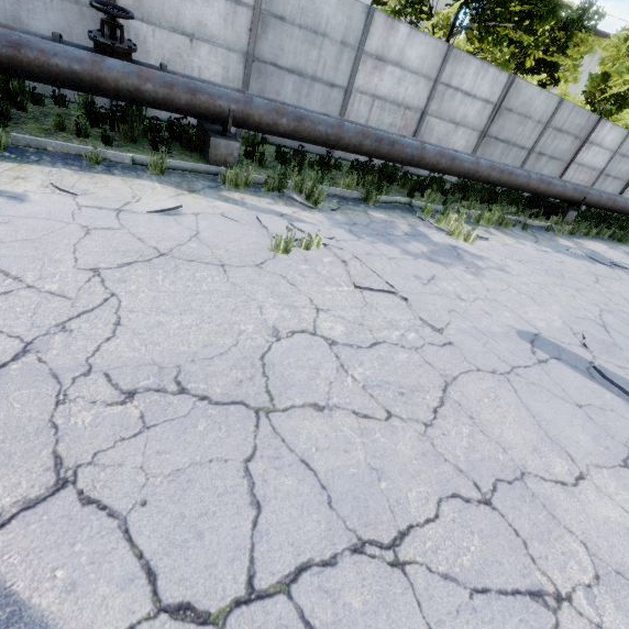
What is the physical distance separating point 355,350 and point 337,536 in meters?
1.60

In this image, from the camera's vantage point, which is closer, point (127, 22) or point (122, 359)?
point (122, 359)

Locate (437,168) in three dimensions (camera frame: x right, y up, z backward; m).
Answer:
(3.16, 3.77, -8.92)

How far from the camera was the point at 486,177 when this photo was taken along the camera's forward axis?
974 centimetres

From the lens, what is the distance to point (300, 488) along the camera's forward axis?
2049 mm

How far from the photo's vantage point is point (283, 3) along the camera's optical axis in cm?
795

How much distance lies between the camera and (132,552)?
5.26ft

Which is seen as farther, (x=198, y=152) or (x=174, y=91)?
(x=198, y=152)

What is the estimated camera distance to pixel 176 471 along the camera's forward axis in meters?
1.94

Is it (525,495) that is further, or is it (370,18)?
(370,18)

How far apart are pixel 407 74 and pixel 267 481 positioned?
11.8m

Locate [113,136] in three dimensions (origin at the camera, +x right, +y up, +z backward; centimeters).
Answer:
(-374, 333, -645)

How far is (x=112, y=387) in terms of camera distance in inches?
88.0

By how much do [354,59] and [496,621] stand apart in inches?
444

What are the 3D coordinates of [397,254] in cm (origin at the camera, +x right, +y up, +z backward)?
(131, 96, -552)

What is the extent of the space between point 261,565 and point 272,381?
117cm

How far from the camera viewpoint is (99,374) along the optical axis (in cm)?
228

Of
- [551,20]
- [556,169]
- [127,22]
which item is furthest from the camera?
[556,169]

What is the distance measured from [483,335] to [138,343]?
3613mm

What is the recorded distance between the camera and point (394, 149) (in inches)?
316

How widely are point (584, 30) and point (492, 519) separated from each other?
20408 mm

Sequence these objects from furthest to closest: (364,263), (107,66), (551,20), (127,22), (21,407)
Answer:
1. (551,20)
2. (127,22)
3. (107,66)
4. (364,263)
5. (21,407)

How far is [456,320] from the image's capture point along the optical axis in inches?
168
